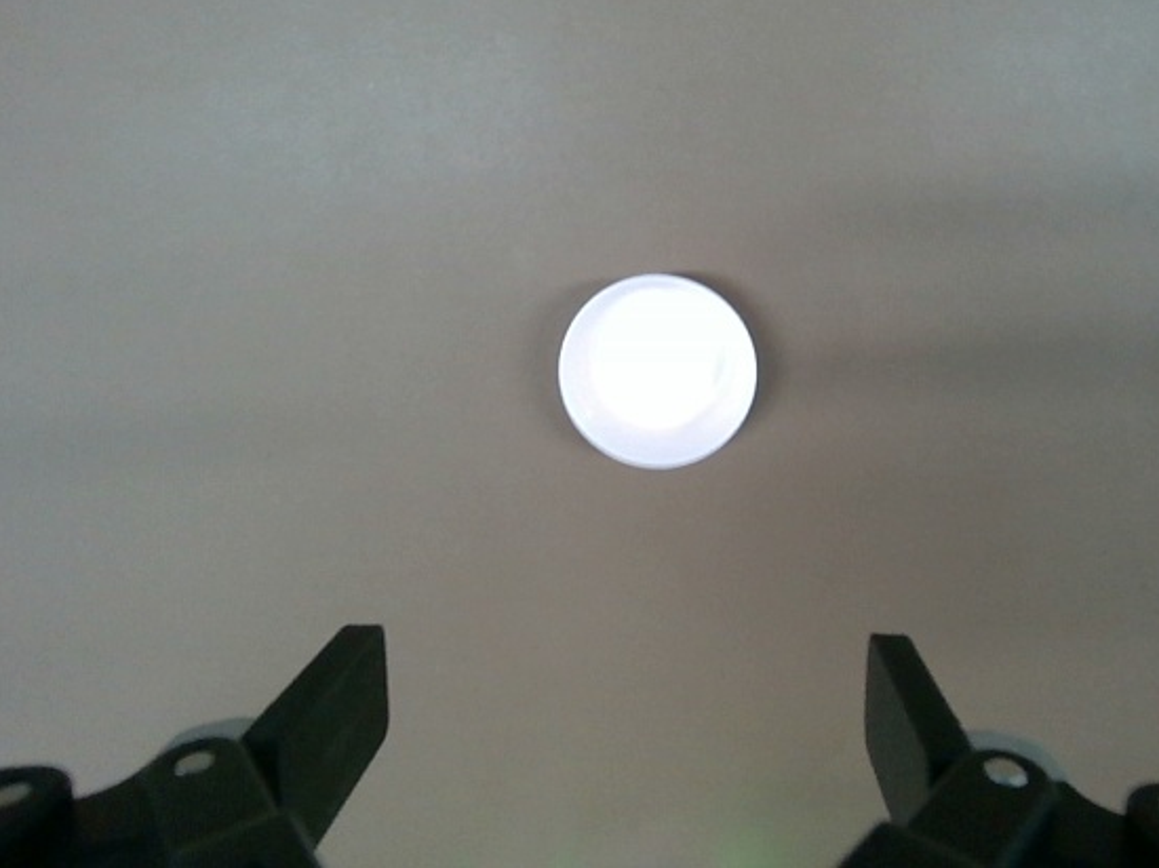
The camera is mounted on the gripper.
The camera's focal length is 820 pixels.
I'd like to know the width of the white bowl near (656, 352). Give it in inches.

4.8

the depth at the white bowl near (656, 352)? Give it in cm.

53.0

